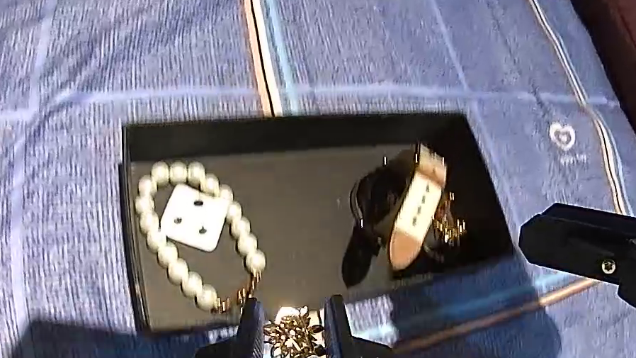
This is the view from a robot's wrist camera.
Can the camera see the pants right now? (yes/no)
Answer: no
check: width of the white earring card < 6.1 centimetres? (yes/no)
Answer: yes
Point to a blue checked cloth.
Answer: (13, 144)
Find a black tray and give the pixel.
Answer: (297, 133)
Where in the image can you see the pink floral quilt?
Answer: no pink floral quilt visible
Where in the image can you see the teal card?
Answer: no teal card visible
